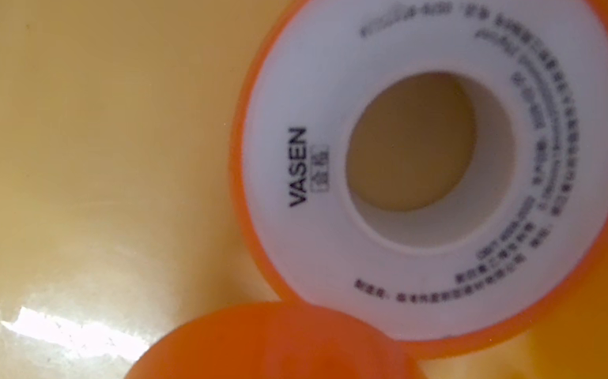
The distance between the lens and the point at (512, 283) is 0.108 metres.
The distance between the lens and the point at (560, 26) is 0.096 metres.
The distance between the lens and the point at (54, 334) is 0.130 metres.
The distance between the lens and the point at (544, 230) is 0.105 metres.
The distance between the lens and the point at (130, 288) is 0.128 metres.
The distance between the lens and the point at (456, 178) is 0.122 metres.
